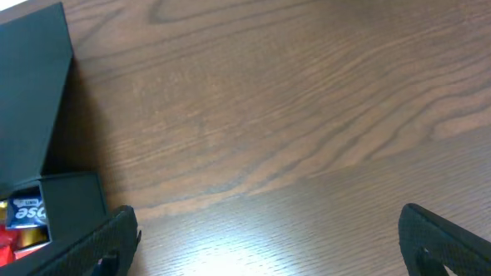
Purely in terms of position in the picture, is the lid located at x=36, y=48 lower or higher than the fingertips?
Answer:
The lid located at x=36, y=48 is higher in the picture.
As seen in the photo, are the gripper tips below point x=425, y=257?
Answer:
No.
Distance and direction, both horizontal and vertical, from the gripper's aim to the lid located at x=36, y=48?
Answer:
32.2 cm left and 1.5 cm up should do it.
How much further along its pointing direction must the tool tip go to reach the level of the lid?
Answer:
Approx. 31.3 cm.
